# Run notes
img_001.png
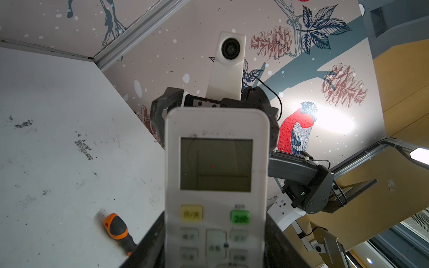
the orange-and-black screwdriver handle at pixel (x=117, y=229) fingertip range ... 0.26 metres.
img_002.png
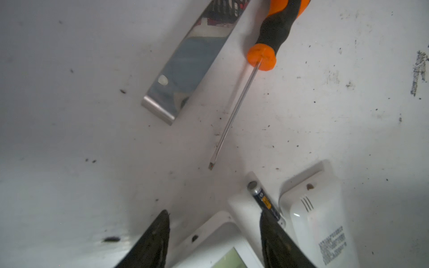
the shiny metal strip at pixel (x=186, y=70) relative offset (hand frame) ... Left: 0.01 metres; up: 0.08 metres; forward: 0.03 metres.
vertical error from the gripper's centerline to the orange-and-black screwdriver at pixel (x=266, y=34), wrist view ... Up: 0.10 metres.
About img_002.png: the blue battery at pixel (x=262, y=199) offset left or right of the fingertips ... Right: 0.04 metres.
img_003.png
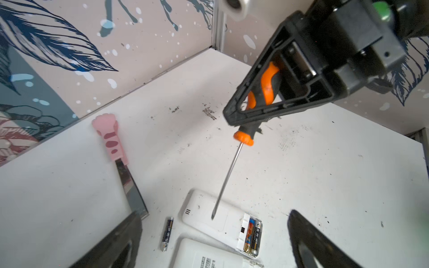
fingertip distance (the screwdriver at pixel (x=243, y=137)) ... 0.07 metres.
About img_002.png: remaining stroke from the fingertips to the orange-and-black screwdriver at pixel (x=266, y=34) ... 0.05 metres.
